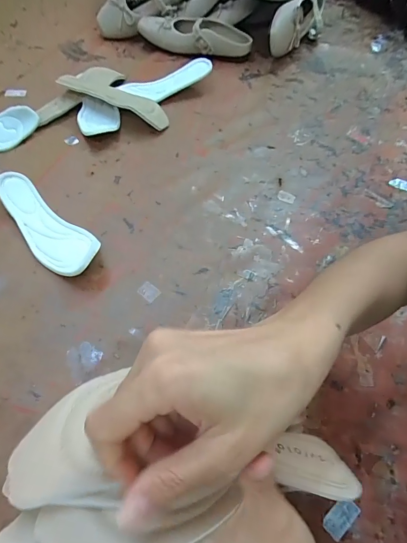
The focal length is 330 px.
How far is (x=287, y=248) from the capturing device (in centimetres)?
50.2

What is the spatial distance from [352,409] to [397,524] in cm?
11.0

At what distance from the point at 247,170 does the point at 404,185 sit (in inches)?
10.36

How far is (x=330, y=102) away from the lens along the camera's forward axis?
0.737 meters

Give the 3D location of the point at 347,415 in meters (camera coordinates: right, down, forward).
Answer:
(0.158, 0.163, 0.375)

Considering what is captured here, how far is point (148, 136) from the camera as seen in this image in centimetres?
61.2

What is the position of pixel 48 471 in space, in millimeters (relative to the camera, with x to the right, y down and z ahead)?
(-84, 108, 160)

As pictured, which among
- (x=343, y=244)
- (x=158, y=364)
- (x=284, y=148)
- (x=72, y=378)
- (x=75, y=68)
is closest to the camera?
(x=158, y=364)

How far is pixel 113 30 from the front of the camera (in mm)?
816

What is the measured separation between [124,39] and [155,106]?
32.1cm

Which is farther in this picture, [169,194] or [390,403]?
[169,194]

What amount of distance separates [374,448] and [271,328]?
27.3cm

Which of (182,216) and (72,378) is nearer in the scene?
(72,378)

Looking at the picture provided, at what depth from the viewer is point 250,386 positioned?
150 mm

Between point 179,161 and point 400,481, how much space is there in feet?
1.737

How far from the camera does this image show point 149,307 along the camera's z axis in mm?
421

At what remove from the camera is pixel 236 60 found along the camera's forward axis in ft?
2.583

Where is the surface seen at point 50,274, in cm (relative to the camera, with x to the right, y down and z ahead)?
(-20.7, 0.6, 42.6)

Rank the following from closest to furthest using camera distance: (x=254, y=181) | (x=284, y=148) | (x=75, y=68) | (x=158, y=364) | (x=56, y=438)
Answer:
(x=158, y=364) < (x=56, y=438) < (x=254, y=181) < (x=284, y=148) < (x=75, y=68)

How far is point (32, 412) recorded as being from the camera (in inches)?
12.88

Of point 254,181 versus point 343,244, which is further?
point 254,181

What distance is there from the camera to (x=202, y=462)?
14.1cm

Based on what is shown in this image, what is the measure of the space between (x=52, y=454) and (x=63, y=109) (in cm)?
64.6
